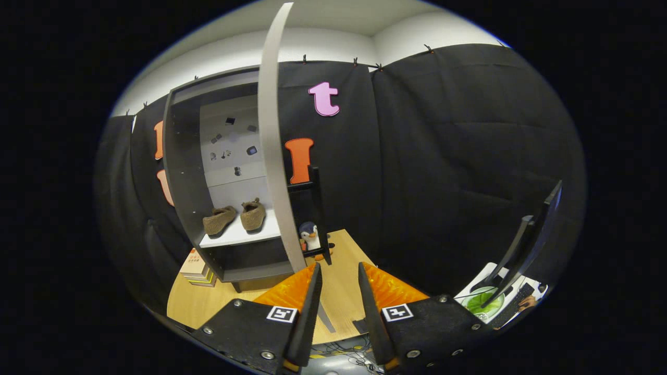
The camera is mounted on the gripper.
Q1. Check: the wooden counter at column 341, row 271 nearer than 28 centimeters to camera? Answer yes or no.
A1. No.

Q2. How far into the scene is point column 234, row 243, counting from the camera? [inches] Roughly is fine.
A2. 18

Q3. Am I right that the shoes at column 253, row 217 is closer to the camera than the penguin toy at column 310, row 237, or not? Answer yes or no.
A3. Yes.

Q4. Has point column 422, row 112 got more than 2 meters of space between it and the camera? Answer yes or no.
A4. No.

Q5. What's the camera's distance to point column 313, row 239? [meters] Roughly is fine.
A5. 0.80

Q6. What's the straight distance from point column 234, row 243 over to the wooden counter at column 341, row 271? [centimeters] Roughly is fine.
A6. 47

